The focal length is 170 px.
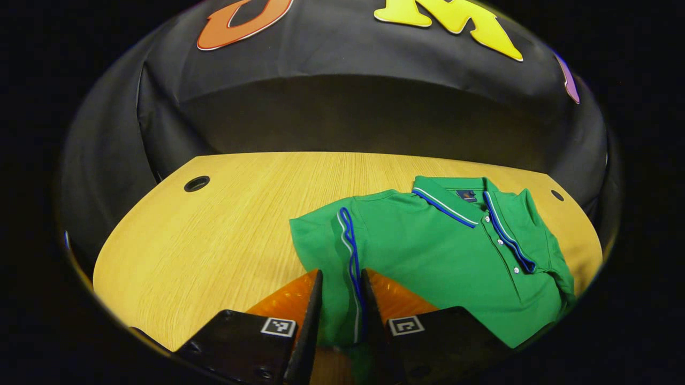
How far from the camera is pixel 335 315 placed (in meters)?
0.111

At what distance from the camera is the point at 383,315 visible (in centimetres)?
6.5

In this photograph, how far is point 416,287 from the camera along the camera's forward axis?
13.6cm

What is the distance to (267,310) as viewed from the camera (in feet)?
0.218

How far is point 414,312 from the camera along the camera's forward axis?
6.4cm

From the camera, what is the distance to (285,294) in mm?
88

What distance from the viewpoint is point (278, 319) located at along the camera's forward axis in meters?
0.060

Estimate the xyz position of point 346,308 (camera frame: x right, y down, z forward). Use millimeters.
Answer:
(5, 109, 116)

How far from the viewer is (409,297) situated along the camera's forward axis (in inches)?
3.24

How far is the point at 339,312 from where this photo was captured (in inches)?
4.46
